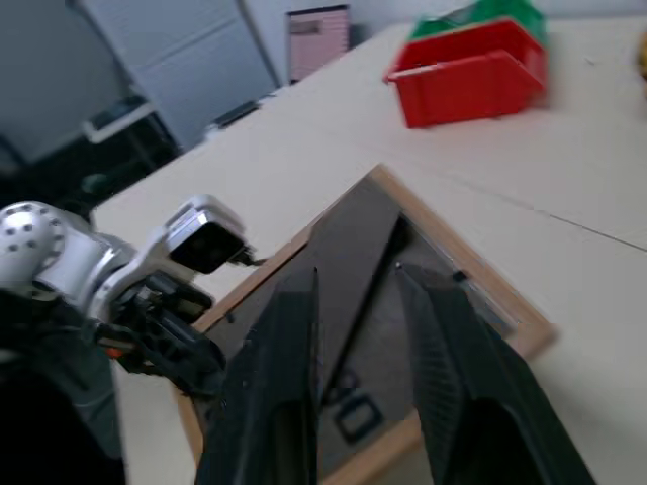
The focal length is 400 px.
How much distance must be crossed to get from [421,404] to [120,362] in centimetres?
24.1

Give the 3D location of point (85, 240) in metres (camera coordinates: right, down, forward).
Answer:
(-0.170, -0.001, 0.289)

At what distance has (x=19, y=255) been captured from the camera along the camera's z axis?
280mm

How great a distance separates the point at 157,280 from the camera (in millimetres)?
262

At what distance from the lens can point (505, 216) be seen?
0.352m

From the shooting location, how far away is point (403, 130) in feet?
1.761

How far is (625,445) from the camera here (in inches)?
7.96

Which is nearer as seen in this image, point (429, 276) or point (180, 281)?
point (429, 276)

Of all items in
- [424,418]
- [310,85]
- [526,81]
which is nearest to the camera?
[424,418]

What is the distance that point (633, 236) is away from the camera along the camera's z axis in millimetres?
289

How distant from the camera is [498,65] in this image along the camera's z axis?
16.84 inches

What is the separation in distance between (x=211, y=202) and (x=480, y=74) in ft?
1.134

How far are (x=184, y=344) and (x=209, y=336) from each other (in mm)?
21

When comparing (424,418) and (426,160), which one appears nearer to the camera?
(424,418)

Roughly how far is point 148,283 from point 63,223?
0.310 ft

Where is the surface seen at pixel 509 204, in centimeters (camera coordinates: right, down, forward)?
(17.4, -3.4, 36.1)

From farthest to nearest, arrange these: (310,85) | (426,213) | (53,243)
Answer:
(310,85) → (53,243) → (426,213)

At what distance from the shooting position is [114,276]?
0.262m

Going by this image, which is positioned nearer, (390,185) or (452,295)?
(452,295)

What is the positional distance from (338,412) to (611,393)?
0.531 ft

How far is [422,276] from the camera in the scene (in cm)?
8.7

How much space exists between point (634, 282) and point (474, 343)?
0.271 m

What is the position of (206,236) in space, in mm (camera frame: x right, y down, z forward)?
(-74, -4, 266)
